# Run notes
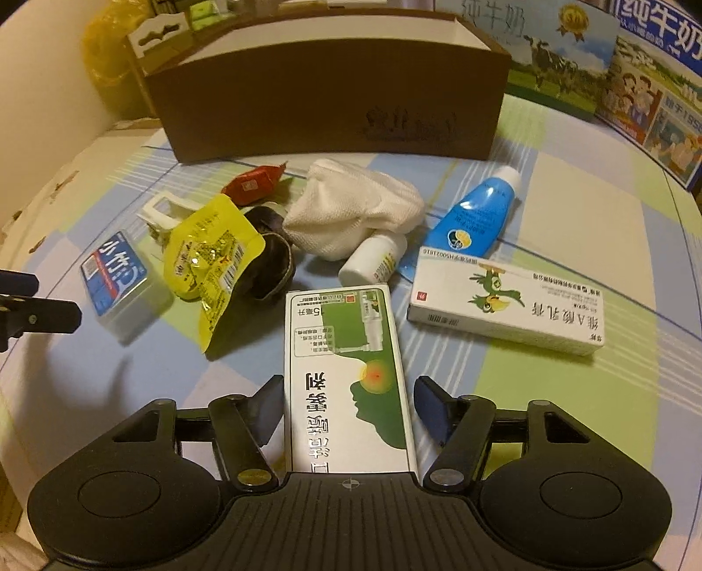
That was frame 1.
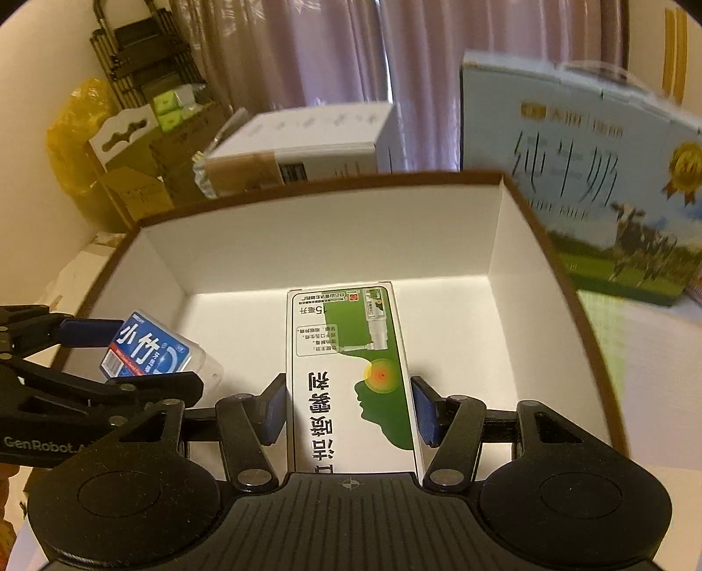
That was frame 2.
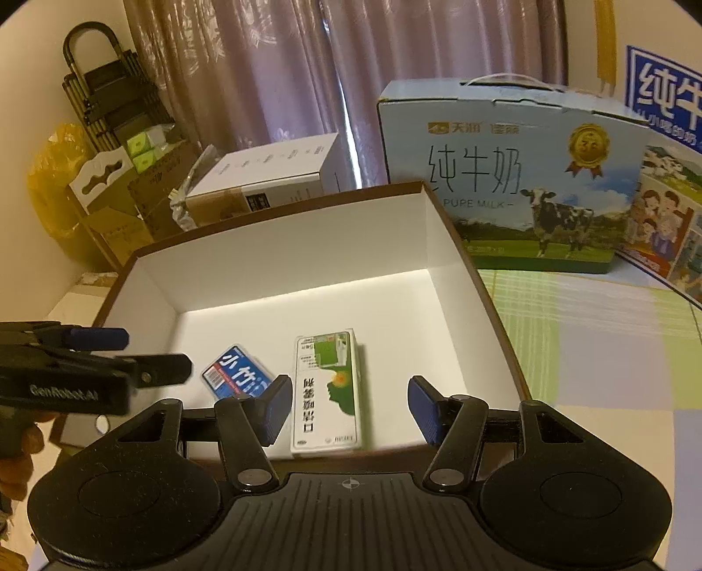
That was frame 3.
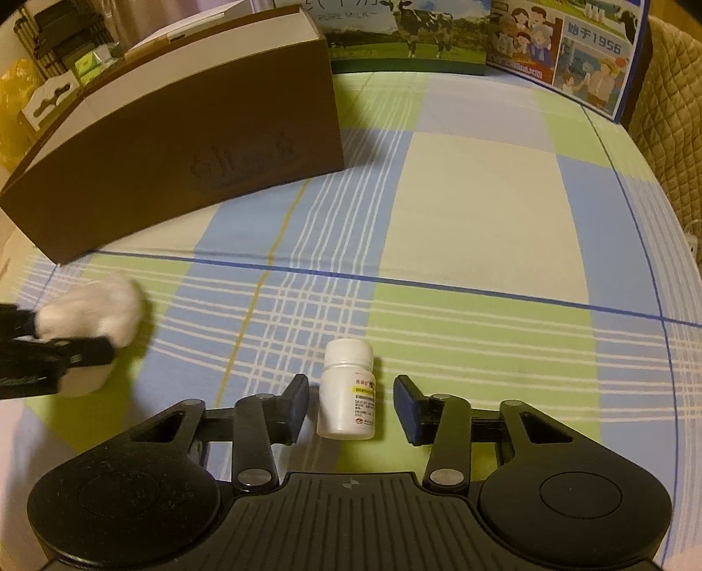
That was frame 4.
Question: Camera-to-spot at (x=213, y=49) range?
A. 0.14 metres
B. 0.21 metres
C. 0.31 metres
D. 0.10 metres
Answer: C.

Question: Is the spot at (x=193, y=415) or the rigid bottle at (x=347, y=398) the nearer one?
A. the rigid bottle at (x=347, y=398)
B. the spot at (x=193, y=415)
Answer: B.

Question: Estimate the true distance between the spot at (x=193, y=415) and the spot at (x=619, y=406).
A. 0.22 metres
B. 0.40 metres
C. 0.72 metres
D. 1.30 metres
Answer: A.

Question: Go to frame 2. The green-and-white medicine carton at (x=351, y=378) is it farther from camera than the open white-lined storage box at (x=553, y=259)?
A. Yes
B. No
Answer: B.

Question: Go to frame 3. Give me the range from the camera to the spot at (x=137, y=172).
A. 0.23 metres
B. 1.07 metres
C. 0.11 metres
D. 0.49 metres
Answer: B.

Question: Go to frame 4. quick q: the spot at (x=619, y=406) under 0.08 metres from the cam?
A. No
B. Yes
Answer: A.

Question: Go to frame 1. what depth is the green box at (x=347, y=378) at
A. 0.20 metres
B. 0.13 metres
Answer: B.

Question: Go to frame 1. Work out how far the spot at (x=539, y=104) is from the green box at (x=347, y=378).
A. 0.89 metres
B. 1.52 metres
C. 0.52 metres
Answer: C.

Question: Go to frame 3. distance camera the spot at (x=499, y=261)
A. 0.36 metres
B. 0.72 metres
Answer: A.

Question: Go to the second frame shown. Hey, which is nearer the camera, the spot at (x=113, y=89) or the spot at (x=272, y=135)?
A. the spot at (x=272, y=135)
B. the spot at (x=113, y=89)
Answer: A.

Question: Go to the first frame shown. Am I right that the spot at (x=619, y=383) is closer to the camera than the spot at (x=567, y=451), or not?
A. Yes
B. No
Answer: B.

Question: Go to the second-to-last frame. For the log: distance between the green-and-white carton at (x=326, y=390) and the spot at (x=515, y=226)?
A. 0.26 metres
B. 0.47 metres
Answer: A.

